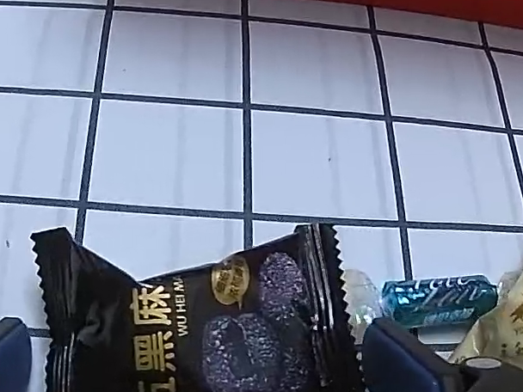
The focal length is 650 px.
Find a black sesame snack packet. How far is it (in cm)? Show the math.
Location: (239, 340)
Opposite edges: (49, 349), (348, 318)
Apparent span = √((348 − 49)² + (349 − 318)²) = 301 px
Actual span ≈ 6.8 cm
Depth = focal length × actual span / apparent span = 650 × 6.8 / 301 = 14.7 cm
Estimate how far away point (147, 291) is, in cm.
14.4
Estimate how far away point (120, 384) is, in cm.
13.7
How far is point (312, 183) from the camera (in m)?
0.19
